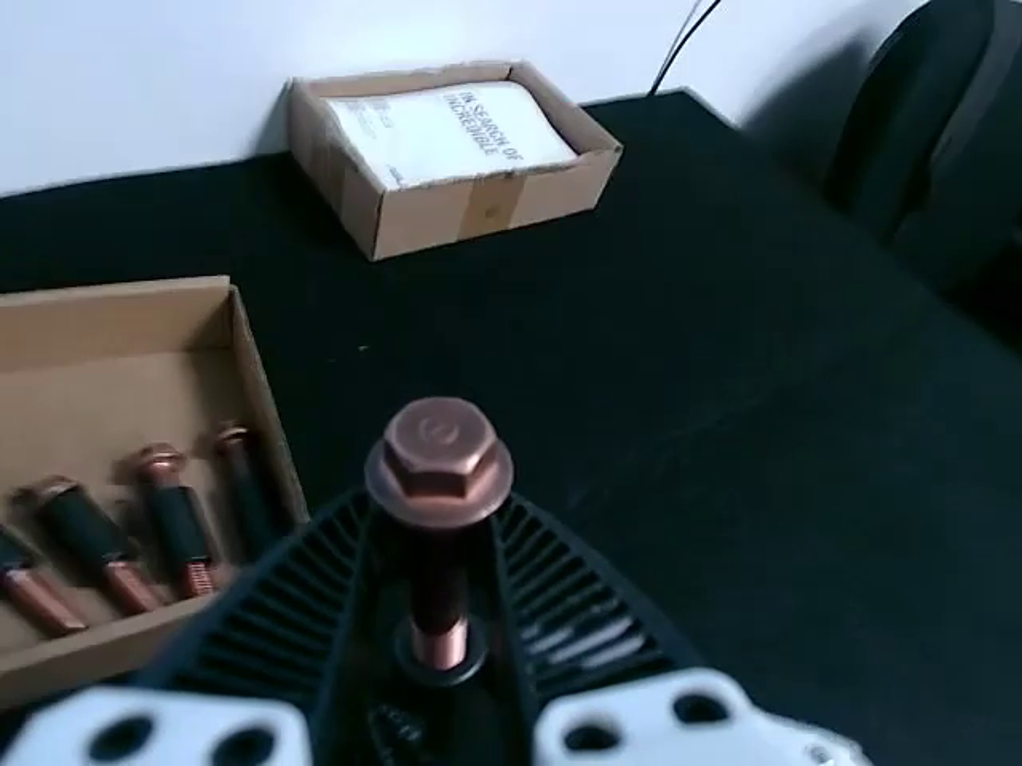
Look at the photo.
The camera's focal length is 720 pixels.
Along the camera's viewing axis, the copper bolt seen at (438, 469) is 10.6 centimeters out.
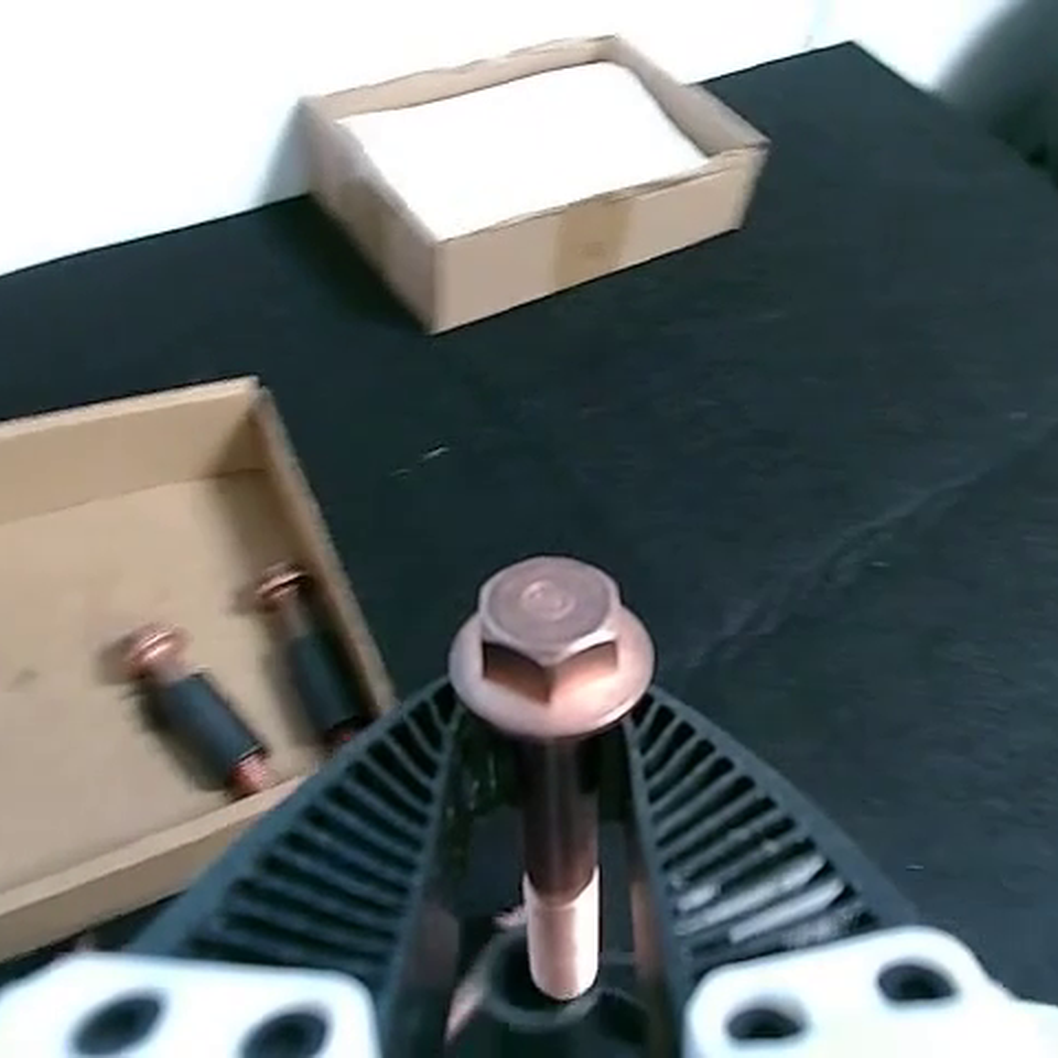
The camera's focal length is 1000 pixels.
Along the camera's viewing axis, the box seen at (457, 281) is 40.6 centimeters out.
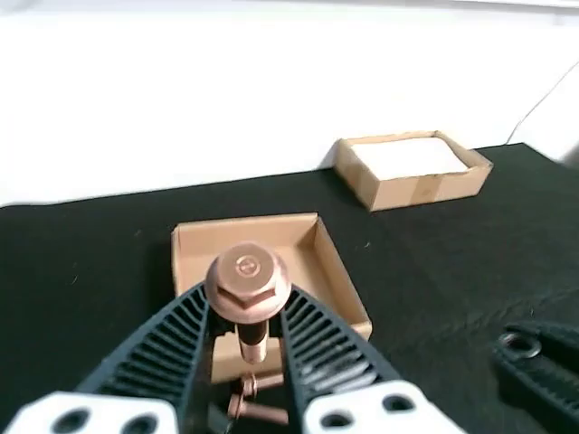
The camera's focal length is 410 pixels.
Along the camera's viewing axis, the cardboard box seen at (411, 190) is 51.7 centimeters out.
